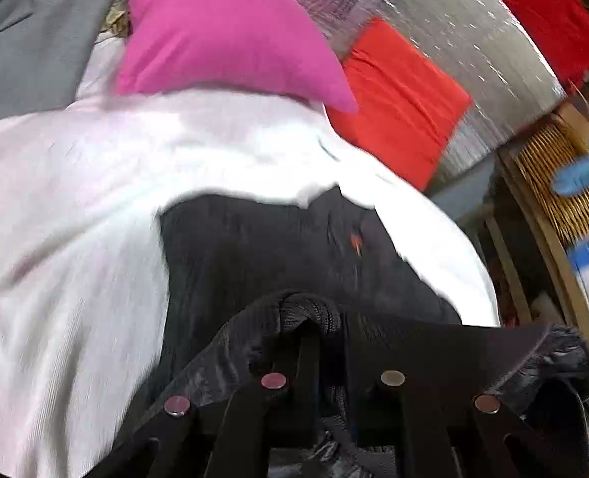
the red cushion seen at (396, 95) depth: 0.721 metres.
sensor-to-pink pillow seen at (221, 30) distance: 0.297 metres.
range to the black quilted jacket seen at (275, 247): 0.351 metres.
